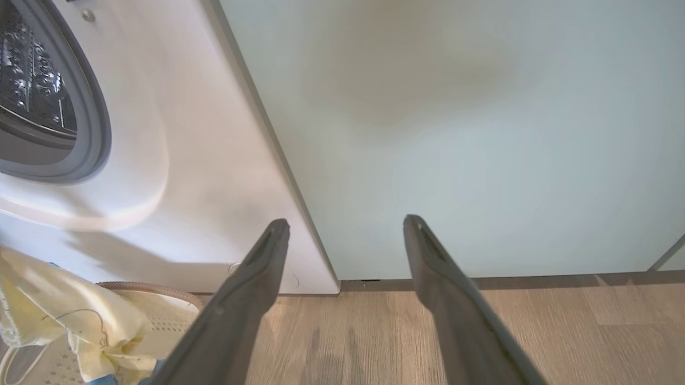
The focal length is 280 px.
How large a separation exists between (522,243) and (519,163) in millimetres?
131

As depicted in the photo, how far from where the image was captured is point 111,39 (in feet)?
0.688

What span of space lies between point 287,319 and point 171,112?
38.6 centimetres

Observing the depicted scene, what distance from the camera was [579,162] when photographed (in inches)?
9.20

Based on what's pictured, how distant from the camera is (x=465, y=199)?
0.278 m

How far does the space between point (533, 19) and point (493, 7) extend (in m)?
0.027

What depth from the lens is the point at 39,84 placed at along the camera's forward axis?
0.266 m

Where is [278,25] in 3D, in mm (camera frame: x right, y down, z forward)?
(-42, -108, 179)

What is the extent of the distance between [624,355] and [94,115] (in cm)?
70.0

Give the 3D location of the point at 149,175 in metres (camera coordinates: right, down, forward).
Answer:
(-0.222, -0.019, 0.322)

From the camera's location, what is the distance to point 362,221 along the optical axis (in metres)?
0.319

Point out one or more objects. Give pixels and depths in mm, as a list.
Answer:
- pale green cabinet (468,126): 219 mm

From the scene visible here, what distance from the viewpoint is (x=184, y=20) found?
0.181m

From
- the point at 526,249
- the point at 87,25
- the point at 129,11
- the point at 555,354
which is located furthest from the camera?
the point at 555,354

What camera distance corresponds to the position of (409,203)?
0.948 feet

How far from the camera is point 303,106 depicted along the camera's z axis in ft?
0.721

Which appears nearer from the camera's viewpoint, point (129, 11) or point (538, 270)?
point (129, 11)

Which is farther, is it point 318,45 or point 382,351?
point 382,351
